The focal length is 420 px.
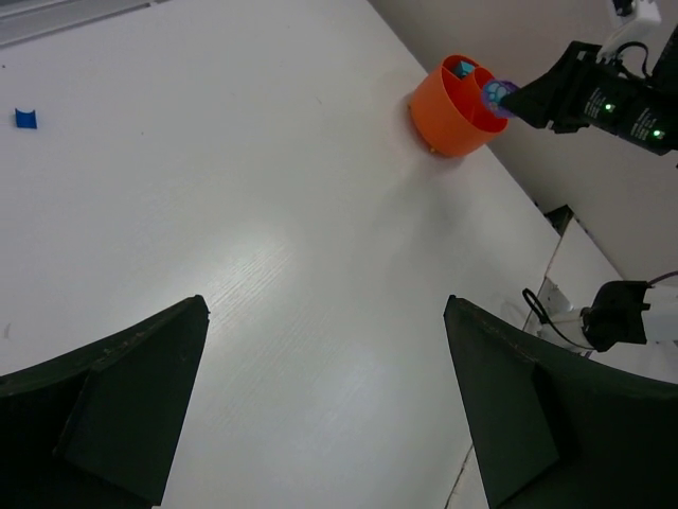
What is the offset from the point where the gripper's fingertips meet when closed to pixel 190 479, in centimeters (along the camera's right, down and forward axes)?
(-13.2, 18.5, 22.4)

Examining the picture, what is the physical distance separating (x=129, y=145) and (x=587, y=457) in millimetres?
491

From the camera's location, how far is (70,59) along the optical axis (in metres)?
0.45

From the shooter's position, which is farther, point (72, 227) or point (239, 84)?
point (239, 84)

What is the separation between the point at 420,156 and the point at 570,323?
35.2cm

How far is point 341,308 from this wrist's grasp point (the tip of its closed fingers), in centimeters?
36.8

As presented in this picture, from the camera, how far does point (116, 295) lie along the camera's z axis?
393 mm

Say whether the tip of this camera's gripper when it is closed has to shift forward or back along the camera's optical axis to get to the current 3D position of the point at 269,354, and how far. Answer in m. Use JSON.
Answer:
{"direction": "forward", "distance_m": 0.300}

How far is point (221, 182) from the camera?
488mm

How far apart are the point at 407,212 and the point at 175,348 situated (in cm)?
53.5

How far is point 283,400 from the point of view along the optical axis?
17.32 inches

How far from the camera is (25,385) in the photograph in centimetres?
7.2

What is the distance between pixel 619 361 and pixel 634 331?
0.27 meters

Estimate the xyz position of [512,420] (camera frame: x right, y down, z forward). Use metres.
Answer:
(0.038, 0.037, 0.092)

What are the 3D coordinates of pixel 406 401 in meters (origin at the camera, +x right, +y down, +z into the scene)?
(0.079, 0.183, 0.517)

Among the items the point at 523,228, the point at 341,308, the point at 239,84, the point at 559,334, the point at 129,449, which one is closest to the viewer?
the point at 129,449

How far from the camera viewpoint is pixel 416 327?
564 mm

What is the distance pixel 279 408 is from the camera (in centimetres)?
43.5

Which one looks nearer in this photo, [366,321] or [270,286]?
[270,286]

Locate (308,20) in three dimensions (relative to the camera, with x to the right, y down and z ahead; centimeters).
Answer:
(-5.5, -37.5, 66.1)

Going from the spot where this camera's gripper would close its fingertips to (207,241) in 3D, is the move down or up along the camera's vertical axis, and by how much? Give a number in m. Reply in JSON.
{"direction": "up", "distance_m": 0.033}

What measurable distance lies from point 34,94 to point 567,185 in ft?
2.87

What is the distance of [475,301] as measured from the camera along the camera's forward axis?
0.64 m

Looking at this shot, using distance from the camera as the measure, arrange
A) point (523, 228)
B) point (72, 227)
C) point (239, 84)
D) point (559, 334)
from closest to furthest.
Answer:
point (72, 227), point (239, 84), point (559, 334), point (523, 228)

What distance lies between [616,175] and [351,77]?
528 millimetres

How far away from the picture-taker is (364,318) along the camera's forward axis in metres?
0.53

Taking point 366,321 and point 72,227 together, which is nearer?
point 72,227
